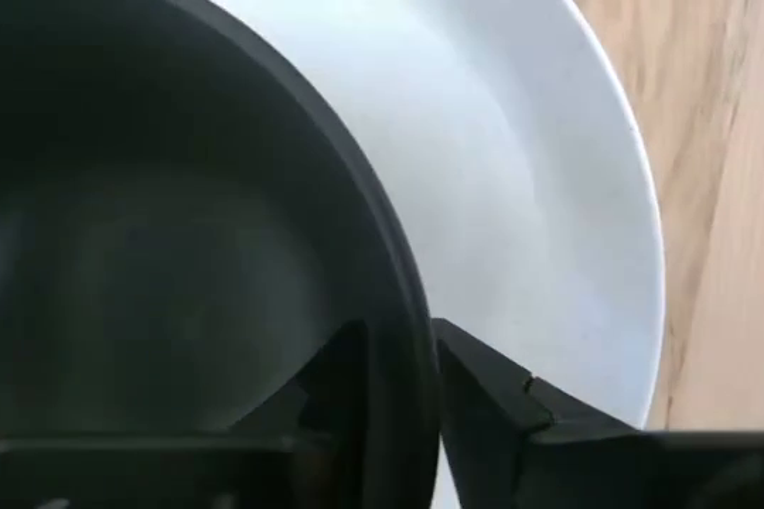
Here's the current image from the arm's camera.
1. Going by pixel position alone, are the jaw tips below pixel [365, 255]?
yes
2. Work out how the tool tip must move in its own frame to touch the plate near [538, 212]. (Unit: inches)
1.7 in to the right, then 0.8 in up, then 1.4 in forward
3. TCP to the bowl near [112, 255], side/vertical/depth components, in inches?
3.2 in to the left, then 0.3 in up, then 1.2 in forward
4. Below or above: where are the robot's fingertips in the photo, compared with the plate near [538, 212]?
below
